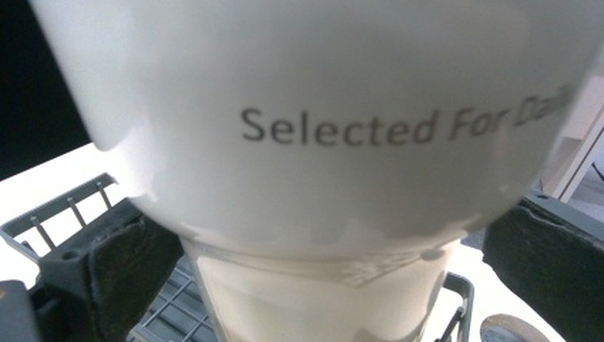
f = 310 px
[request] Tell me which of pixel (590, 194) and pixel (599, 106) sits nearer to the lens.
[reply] pixel (599, 106)
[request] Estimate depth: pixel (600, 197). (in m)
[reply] around 1.428 m
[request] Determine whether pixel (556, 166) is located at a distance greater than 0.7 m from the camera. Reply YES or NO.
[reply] YES
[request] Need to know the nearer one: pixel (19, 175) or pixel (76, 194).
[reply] pixel (76, 194)
